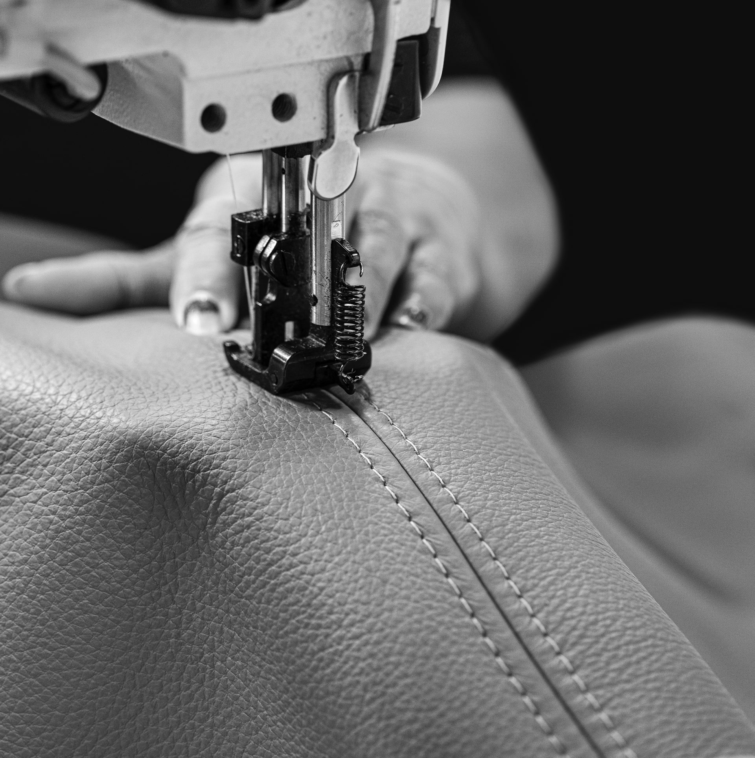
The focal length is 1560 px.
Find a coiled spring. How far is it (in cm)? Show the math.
Pixel: (348, 327)
Edge pixels: (345, 267), (348, 390)
Span in pixels = √((348 − 345)² + (390 − 267)²) = 123 px
Real span ≈ 2.9 cm
Depth = focal length × real span ÷ span in pixels = 1560 × 2.9 ÷ 123 = 36.8 cm
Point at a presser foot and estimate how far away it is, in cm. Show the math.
Pixel: (297, 366)
Edge pixels: (229, 363), (367, 369)
Span in pixels = √((367 − 229)² + (369 − 363)²) = 138 px
Real span ≈ 3.3 cm
Depth = focal length × real span ÷ span in pixels = 1560 × 3.3 ÷ 138 = 37.3 cm
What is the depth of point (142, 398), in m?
0.368
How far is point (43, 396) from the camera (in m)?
0.372
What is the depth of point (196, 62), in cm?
32.4
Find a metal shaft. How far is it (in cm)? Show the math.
Pixel: (322, 254)
Edge pixels: (319, 323), (329, 201)
Span in pixels = √((329 − 319)² + (323 − 201)²) = 122 px
Real span ≈ 2.9 cm
Depth = focal length × real span ÷ span in pixels = 1560 × 2.9 ÷ 122 = 37.1 cm
